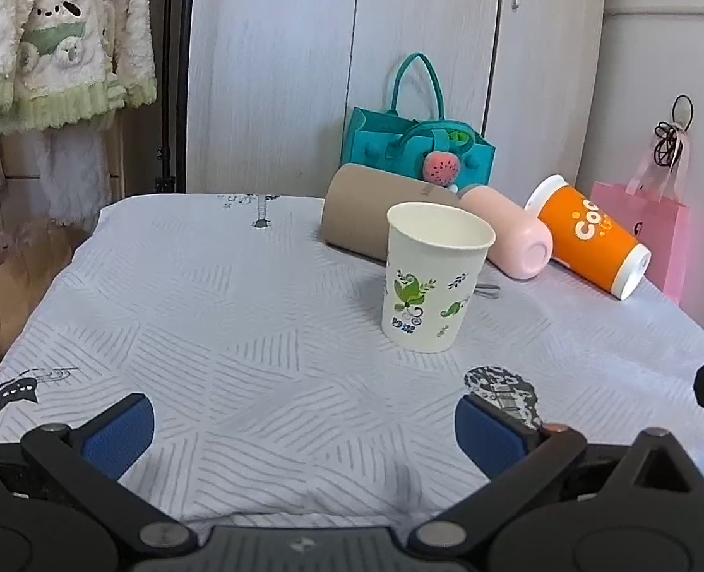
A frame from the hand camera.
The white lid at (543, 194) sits 18.6 inches from the camera.
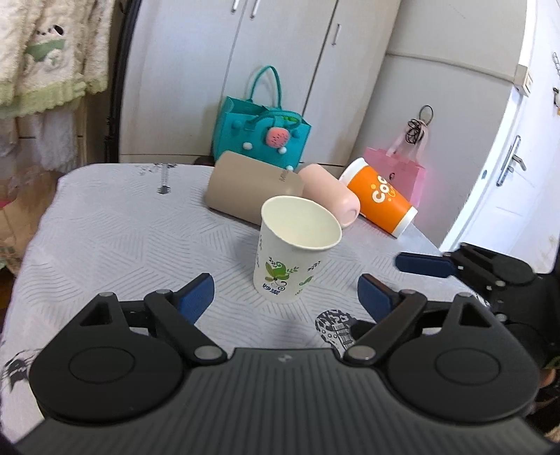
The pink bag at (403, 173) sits 36.6 inches from the camera.
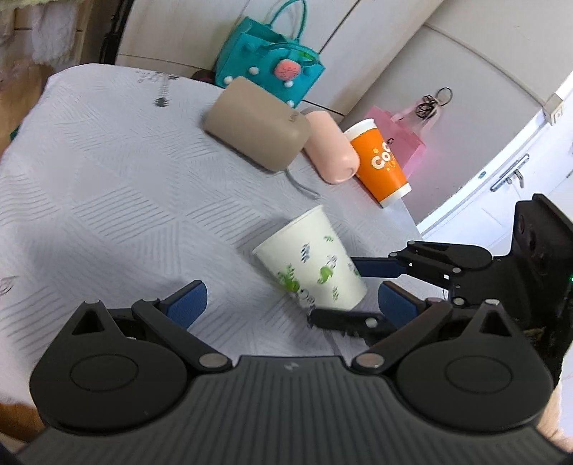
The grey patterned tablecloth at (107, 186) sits 7.2 inches from the camera.
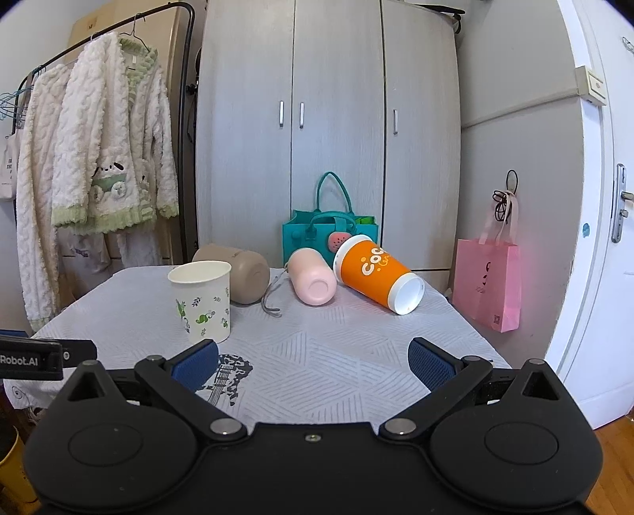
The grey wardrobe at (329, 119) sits 38.7 inches from the camera.
